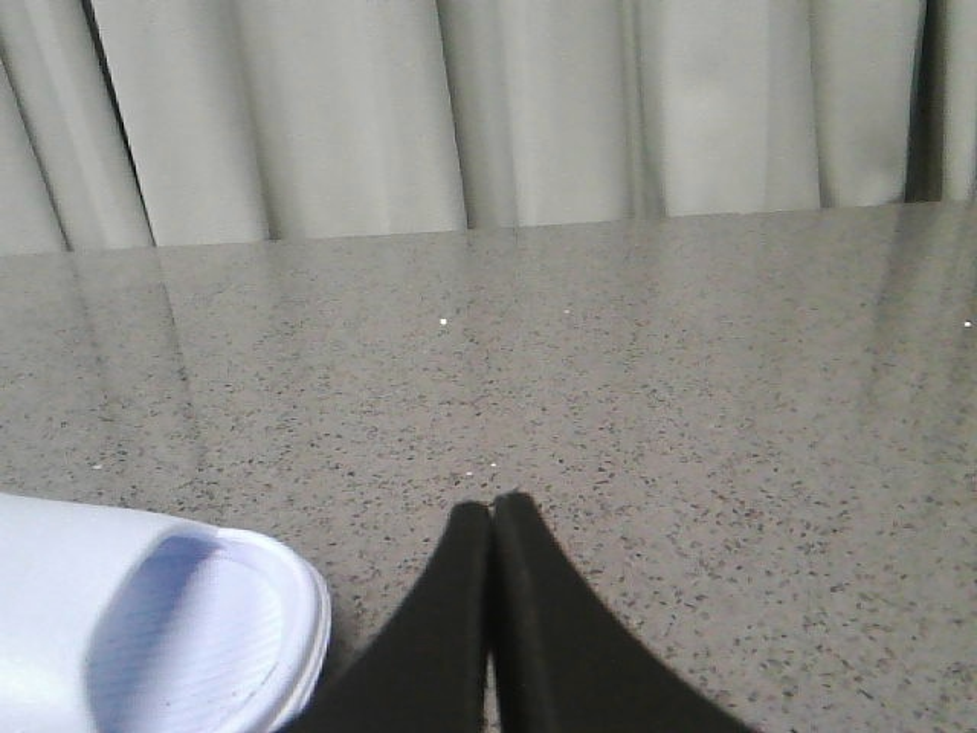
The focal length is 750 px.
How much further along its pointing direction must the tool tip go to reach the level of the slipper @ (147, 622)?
I'd say 68 millimeters.
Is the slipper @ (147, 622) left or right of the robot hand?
Left, judging by the image.
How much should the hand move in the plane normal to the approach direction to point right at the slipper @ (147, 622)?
It's 93 millimeters to the left and 69 millimeters down in the gripper's frame.
